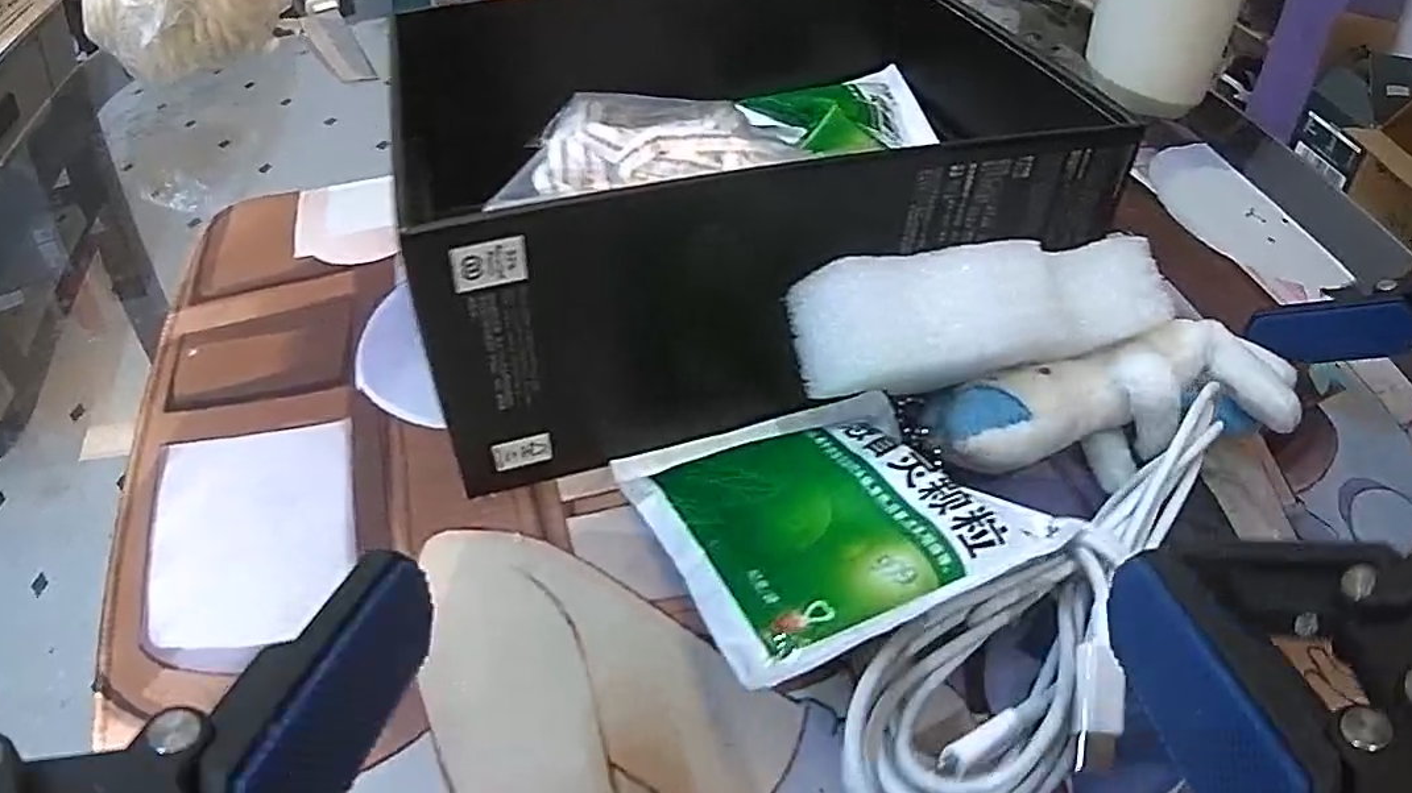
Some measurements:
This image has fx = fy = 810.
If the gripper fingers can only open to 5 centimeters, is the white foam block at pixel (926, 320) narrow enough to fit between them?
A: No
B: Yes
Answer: B
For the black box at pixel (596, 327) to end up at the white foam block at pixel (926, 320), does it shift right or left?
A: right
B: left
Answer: A
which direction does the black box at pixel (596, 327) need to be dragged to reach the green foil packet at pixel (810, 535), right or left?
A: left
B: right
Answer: B
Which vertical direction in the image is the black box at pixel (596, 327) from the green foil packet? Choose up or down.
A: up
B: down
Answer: A
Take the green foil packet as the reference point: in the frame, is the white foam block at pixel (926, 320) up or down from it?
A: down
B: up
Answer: B
